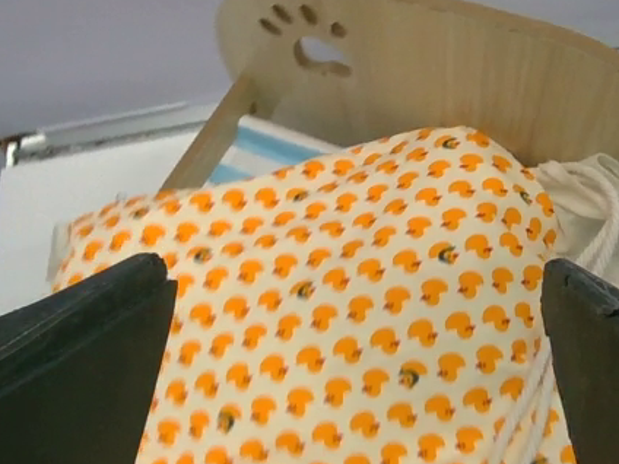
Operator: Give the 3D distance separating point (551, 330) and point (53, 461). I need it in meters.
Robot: Estimated: 0.101 m.
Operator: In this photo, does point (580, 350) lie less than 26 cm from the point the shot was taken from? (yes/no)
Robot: Yes.
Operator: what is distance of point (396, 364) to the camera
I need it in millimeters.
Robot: Roughly 361 mm.
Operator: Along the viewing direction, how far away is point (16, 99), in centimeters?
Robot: Its depth is about 68.4 cm.
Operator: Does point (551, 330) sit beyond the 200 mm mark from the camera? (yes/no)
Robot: No.
